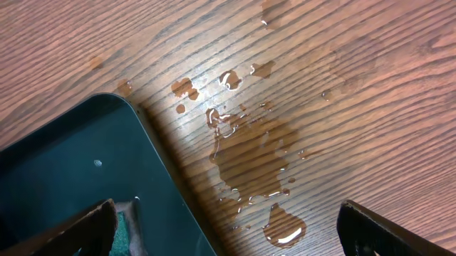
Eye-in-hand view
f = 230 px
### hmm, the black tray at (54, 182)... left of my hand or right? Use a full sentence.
The black tray at (54, 182) is positioned to the gripper's left.

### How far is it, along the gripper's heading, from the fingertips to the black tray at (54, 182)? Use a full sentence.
The gripper's remaining advance to be level with the black tray at (54, 182) is 10.2 cm.

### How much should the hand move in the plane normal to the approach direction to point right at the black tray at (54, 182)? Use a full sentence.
To center the black tray at (54, 182) on the tool axis, the gripper moves 16.2 cm left and 6.6 cm down.

